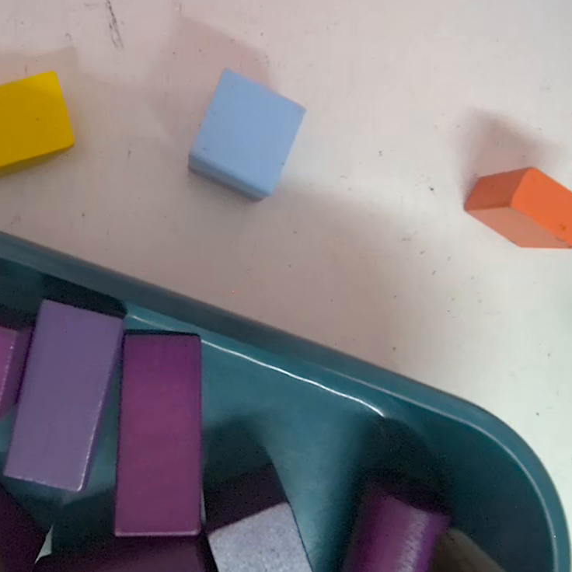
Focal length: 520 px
Query: Scanning the image column by column from left to right, which do you reach first, the purple brick at x=78, y=338 or the cube at x=248, y=127?
Result: The purple brick.
Query: If a waterline drawn on the image rose steadily from its bottom edge, which of the cube at x=248, y=127 or the purple brick at x=78, y=338 would it reach last?
Result: The cube.
Query: A tool is carried from the purple brick at x=78, y=338 straight over to the cube at x=248, y=127. Does it head left or right in the picture?
Result: Right.
Query: Viewed upside down, would the cube at x=248, y=127 look lower in the photo than the purple brick at x=78, y=338?
Result: Yes.
